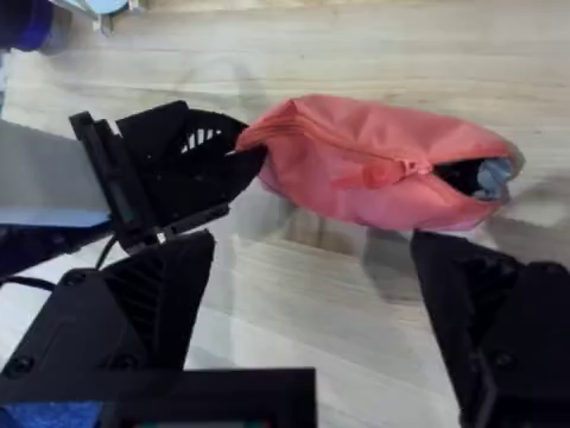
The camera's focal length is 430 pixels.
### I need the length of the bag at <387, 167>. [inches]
My estimate is 7.9 in.

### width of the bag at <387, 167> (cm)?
I'd put it at 9.0 cm.

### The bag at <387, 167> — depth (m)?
0.289 m from the camera.

